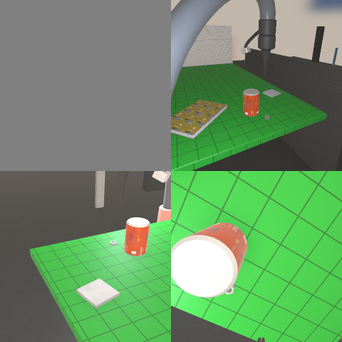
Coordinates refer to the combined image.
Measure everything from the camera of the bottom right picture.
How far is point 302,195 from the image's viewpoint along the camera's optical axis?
0.792 feet

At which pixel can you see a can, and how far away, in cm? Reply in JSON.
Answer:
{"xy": [208, 260], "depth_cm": 16.6}

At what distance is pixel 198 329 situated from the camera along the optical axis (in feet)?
3.70

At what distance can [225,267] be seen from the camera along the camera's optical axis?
0.17 meters

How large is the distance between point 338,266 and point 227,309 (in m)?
0.23

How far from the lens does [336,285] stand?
0.29 metres

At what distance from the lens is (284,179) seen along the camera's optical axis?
23.5cm

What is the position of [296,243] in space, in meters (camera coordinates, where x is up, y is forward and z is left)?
(0.023, 0.267, -0.071)

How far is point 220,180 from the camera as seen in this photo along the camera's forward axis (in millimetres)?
241

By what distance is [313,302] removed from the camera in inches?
12.06

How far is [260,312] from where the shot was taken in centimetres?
31.9

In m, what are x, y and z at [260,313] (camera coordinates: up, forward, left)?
(-0.118, 0.320, -0.010)
